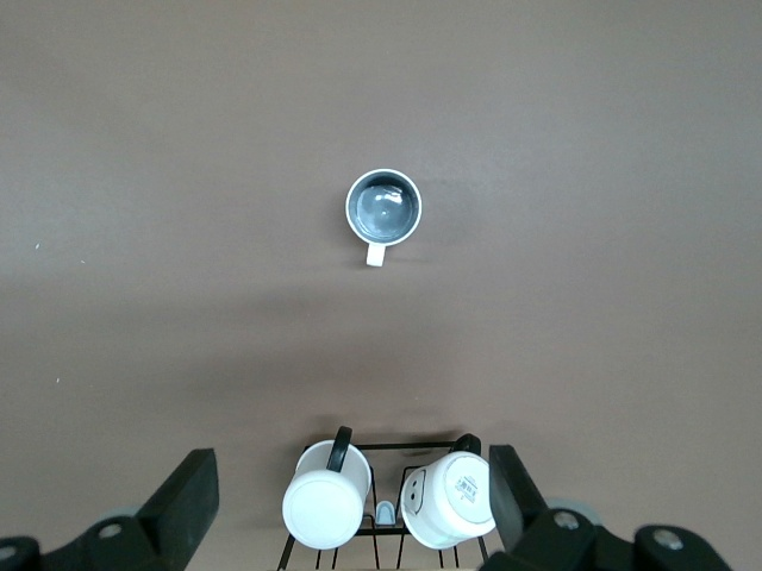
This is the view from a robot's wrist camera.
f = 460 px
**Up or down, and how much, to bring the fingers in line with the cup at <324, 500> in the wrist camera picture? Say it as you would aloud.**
Twenty centimetres down

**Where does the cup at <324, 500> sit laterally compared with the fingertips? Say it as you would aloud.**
Five centimetres left

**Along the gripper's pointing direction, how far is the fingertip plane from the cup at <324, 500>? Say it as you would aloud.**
Thirty centimetres

